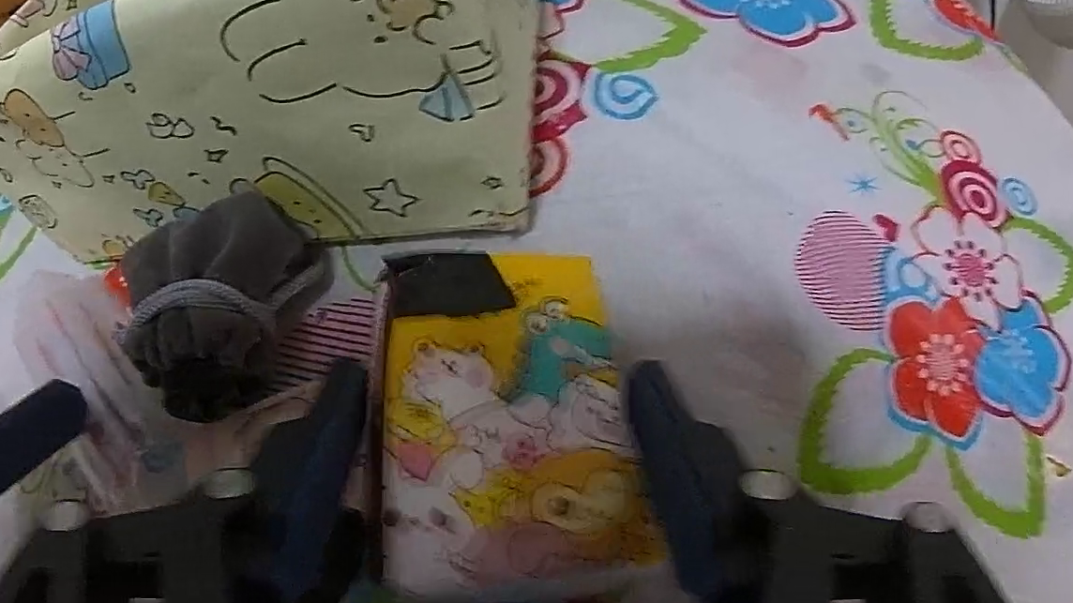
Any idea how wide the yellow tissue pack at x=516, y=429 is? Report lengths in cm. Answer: 4.4 centimetres
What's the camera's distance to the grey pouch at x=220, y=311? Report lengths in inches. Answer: 5.1 inches
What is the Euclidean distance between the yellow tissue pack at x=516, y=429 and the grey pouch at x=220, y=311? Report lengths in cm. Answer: 7.8 centimetres
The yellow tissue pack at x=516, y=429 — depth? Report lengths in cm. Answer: 10.0 centimetres
